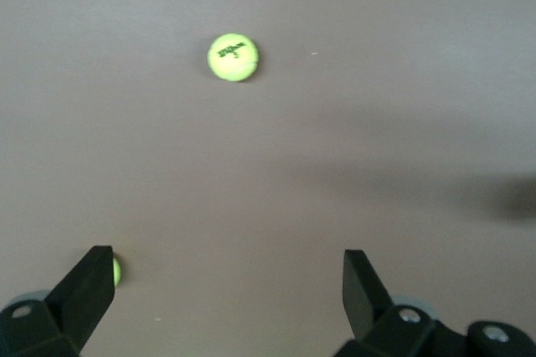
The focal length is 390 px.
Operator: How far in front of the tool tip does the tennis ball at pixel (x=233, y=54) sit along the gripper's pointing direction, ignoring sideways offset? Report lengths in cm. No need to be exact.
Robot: 39 centimetres
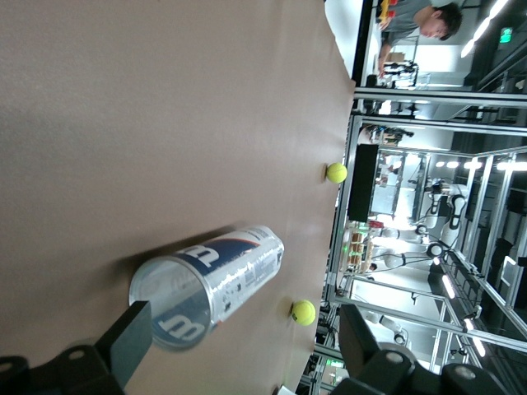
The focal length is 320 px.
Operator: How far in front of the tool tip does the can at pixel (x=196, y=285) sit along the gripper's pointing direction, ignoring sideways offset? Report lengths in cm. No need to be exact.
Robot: 8 centimetres
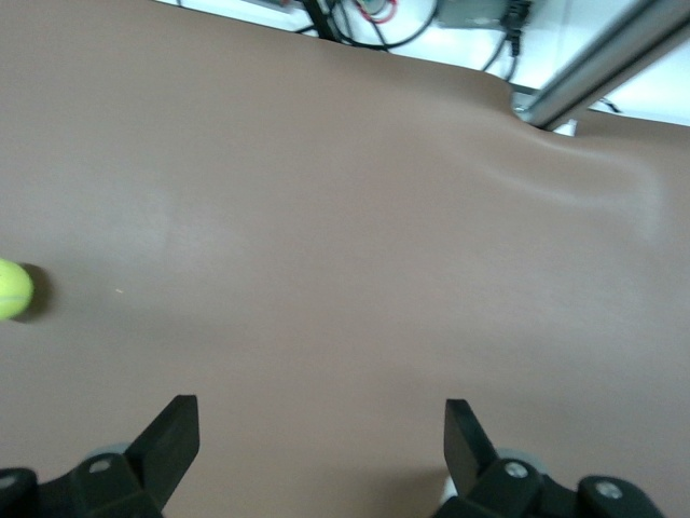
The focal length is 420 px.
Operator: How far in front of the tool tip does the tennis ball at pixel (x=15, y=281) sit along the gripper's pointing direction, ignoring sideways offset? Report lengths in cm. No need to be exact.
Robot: 28 centimetres
